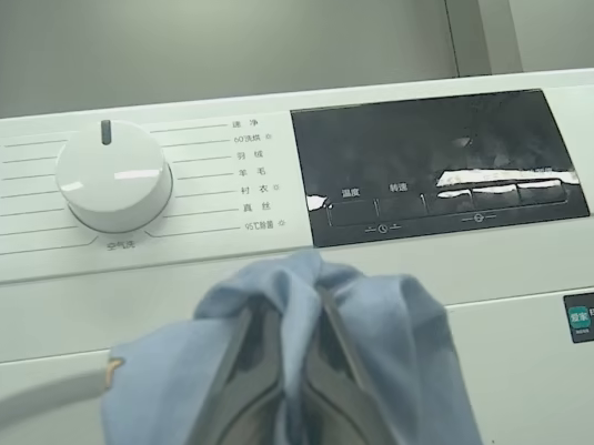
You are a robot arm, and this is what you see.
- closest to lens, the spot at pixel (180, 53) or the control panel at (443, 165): The control panel at (443, 165)
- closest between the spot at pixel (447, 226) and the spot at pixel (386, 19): The spot at pixel (447, 226)
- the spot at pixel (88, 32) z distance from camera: 1.28 m
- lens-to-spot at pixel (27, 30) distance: 1.26 m
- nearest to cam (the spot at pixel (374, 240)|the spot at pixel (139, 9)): The spot at pixel (374, 240)
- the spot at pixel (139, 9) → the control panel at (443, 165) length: 1.18 m
